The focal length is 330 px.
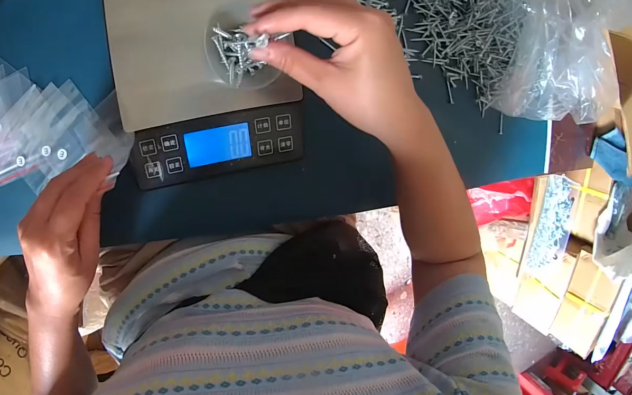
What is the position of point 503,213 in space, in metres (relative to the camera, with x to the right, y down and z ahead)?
(0.477, 0.042, 0.721)

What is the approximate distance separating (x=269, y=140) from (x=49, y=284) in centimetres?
22.8

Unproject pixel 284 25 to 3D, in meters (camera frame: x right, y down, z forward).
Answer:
(-0.015, -0.104, 0.178)

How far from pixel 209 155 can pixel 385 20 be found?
192 mm

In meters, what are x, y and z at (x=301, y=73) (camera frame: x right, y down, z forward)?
(-0.007, -0.077, 0.191)

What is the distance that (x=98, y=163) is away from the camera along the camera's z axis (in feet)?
0.638

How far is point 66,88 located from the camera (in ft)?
0.724

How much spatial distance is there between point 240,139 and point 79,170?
5.74 inches

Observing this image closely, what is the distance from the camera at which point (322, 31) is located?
0.570 ft

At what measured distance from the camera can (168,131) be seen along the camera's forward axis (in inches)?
10.08

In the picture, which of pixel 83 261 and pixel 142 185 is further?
pixel 142 185

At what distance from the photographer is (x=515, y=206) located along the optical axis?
73.6 cm

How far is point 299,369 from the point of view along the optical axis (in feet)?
0.707

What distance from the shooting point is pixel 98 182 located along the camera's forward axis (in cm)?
18.8

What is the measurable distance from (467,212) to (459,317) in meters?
0.096

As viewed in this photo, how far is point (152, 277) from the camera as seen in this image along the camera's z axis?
29.9 centimetres

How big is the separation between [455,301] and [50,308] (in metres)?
0.346

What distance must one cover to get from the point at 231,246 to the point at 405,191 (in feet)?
0.597

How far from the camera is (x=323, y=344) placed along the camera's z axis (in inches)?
9.31
